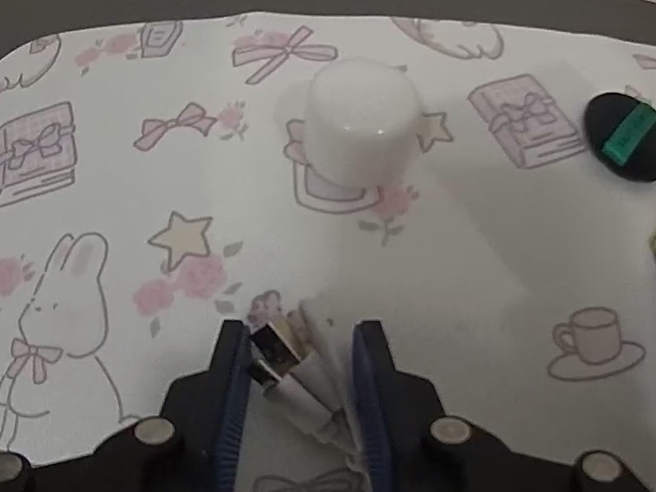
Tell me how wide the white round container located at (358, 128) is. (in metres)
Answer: That'd be about 0.034 m.
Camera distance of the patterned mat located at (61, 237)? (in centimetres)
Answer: The depth is 14.4 cm.
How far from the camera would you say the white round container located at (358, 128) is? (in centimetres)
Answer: 13.6 cm, roughly.
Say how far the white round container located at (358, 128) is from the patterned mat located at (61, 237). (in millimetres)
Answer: 96 mm
